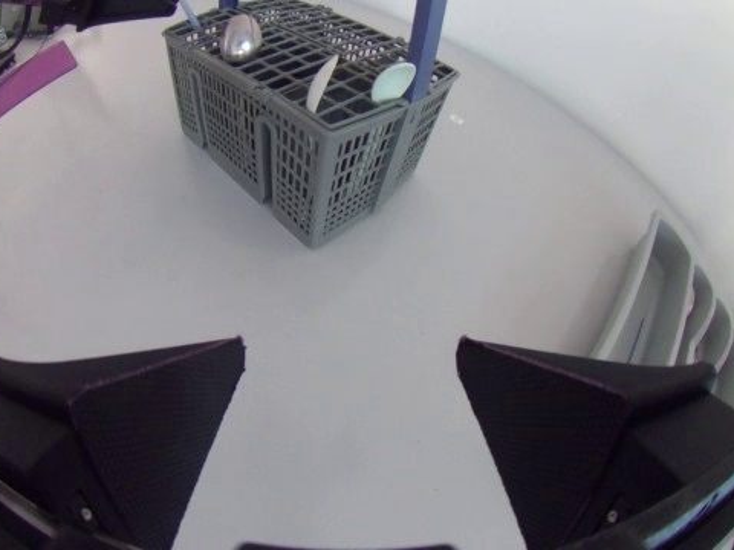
Q: Which of these is closer to the viewer: the table seen at (384,275) or the surface at (425,104)?
A: The surface at (425,104).
Q: Which of these is closer to the viewer: the surface at (331,177) or the surface at (222,239)?
A: The surface at (331,177).
Q: Which of these is closer to the viewer: the surface at (294,527) or the surface at (494,333)?
A: The surface at (294,527).
Q: Which of these is closer to the viewer: the surface at (188,390) or the surface at (519,220)?
A: The surface at (188,390).
Q: I need the actual distance from the table seen at (384,275) to the surface at (331,177), not the on-screen one.
A: 9.7 centimeters.
Q: Determine the distance from the surface at (494,333) to the surface at (294,527).
A: 20.7 centimeters.
